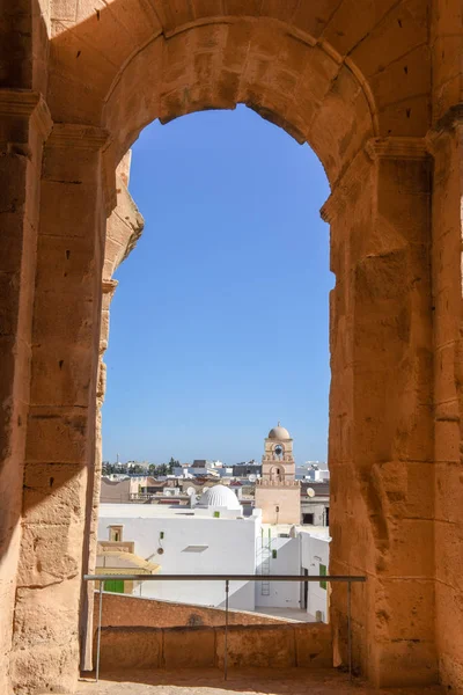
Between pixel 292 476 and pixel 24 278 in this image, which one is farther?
pixel 292 476

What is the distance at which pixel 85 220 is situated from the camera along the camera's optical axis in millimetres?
4551

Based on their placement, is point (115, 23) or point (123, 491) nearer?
point (115, 23)

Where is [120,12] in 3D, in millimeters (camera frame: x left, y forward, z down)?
(775, 4785, -2349)

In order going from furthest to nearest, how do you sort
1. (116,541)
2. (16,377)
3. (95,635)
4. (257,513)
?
(257,513), (116,541), (95,635), (16,377)

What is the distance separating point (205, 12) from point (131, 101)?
87cm

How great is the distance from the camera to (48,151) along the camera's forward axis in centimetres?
460

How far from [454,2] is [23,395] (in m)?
3.94

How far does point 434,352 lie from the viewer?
15.6ft

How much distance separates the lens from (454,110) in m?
4.52

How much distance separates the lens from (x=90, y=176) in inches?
181

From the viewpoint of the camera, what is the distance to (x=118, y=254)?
7473mm

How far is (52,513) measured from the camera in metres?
4.24

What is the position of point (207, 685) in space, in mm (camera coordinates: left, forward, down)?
(158, 4539, 2243)

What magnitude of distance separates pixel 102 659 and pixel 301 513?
117ft

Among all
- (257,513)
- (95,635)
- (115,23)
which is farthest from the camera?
(257,513)

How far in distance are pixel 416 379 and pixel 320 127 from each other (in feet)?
8.19

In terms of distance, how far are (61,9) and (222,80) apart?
1.65 metres

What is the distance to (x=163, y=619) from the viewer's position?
1402cm

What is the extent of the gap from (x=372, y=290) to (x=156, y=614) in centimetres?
1091

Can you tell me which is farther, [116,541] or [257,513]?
[257,513]

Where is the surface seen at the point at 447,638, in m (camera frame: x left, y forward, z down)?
(-1.38, 4.37, 1.86)

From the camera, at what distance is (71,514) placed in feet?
14.0
